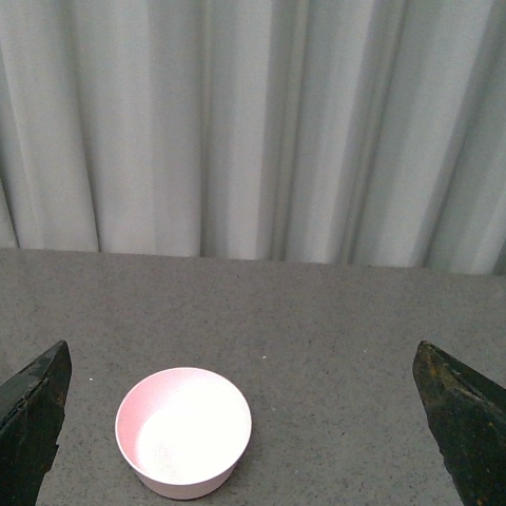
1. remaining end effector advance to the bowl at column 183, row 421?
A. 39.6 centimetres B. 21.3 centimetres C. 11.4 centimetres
B. 21.3 centimetres
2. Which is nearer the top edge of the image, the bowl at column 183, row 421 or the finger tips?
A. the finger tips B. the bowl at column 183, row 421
A. the finger tips
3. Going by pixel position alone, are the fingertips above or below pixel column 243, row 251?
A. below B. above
A. below
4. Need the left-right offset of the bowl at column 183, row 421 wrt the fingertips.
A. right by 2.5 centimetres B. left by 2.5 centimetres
B. left by 2.5 centimetres
